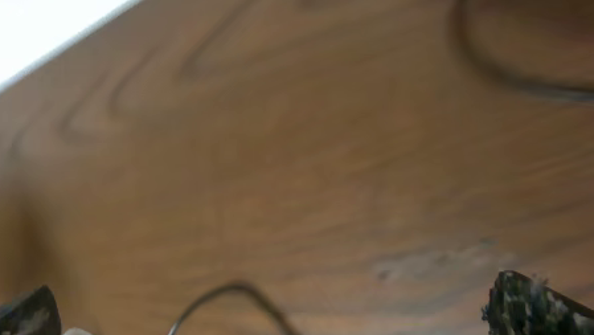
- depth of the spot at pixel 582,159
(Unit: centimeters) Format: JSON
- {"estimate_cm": 24.8}
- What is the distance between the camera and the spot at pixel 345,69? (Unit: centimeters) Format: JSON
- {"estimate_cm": 32.2}
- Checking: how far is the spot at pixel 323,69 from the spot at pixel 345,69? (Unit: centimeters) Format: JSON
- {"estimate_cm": 1.9}
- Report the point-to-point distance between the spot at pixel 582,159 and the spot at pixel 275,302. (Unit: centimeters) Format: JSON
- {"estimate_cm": 21.9}
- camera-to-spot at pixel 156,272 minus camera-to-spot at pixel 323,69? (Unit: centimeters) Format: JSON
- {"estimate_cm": 6.0}
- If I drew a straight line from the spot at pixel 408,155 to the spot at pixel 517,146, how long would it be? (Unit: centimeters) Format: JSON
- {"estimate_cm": 6.4}
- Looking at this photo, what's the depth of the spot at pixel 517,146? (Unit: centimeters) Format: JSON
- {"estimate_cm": 26.4}
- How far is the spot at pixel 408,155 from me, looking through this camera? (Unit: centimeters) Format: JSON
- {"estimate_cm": 29.3}
